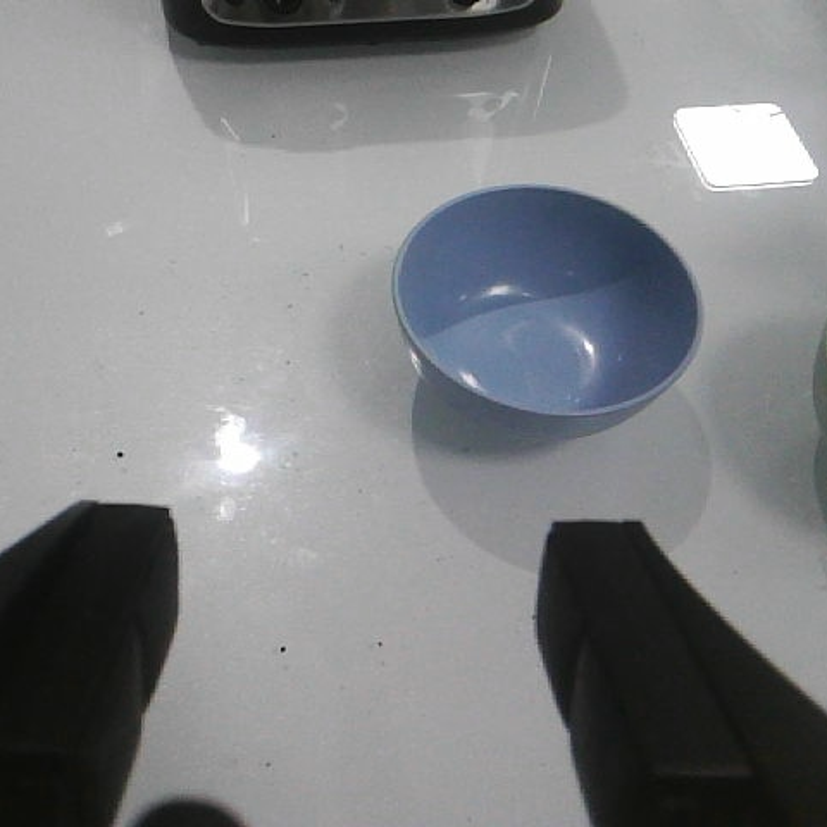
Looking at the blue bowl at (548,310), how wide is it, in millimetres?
133 millimetres

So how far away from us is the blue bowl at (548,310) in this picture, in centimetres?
43.0 centimetres

